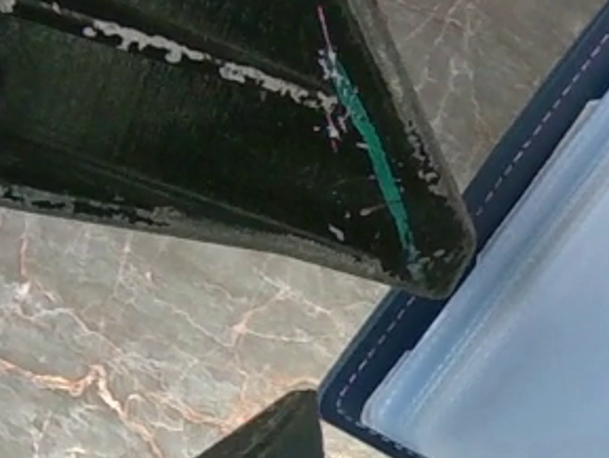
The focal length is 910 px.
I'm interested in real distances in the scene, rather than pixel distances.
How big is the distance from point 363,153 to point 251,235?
20 mm

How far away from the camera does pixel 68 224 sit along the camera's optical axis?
10.52 inches

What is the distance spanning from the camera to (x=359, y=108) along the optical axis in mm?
130

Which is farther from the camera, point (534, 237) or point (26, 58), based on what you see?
point (534, 237)

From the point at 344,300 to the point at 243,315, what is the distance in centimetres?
2.7

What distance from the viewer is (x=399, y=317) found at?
0.164 metres

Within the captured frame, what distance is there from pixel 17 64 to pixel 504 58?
0.133m

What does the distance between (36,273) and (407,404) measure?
13.8 cm

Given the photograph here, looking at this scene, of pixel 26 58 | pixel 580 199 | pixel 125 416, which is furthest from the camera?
pixel 125 416

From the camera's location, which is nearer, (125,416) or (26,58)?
(26,58)

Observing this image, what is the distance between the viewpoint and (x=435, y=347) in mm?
164

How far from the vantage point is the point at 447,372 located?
0.536 feet

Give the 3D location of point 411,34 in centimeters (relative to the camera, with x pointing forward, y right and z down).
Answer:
(23.5, 2.8, -4.9)

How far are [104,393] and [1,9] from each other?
0.500ft

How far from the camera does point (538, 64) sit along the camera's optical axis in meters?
0.218

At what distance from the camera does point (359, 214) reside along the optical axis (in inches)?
5.35

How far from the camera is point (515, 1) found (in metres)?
0.225

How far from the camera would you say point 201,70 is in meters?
0.125

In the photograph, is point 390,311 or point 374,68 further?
point 390,311

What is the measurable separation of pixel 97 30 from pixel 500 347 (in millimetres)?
85

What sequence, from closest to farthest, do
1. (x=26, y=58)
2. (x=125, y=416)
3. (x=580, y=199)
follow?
(x=26, y=58)
(x=580, y=199)
(x=125, y=416)

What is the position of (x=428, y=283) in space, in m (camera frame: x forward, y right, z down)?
(0.142, 0.020, 0.009)

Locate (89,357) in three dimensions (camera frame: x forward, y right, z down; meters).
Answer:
(0.255, -0.054, 0.034)
